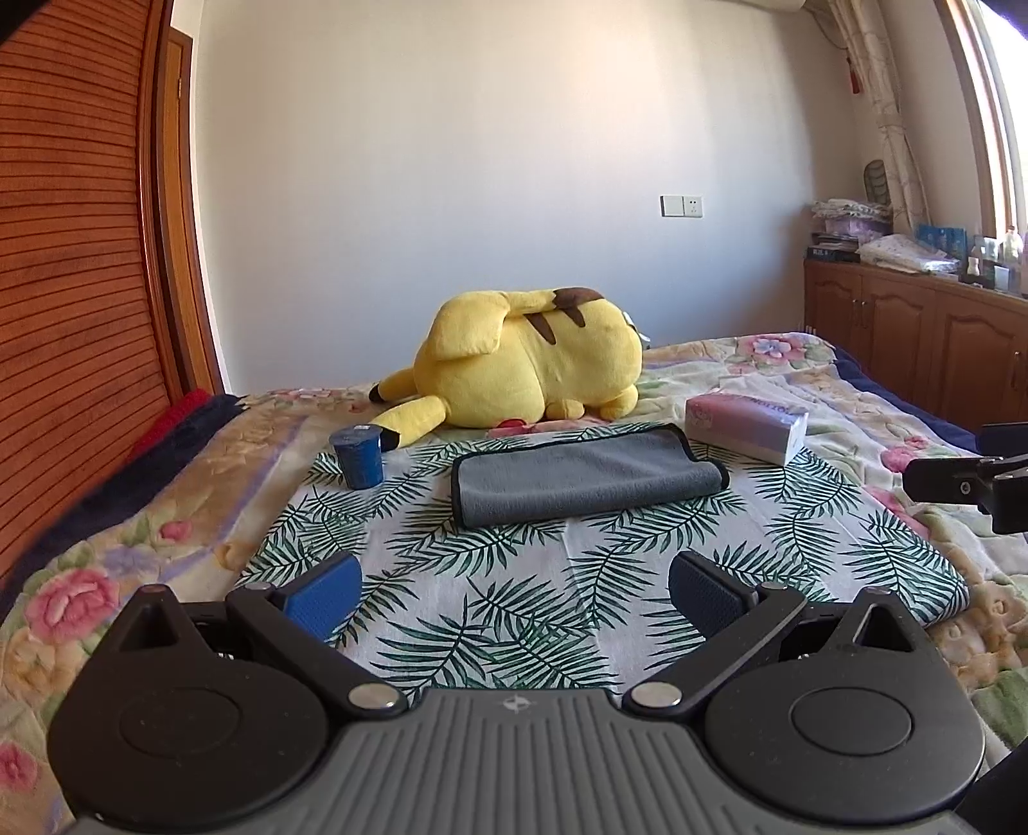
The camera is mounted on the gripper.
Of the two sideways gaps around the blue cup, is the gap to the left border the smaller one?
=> Yes
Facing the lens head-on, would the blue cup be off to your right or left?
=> Right
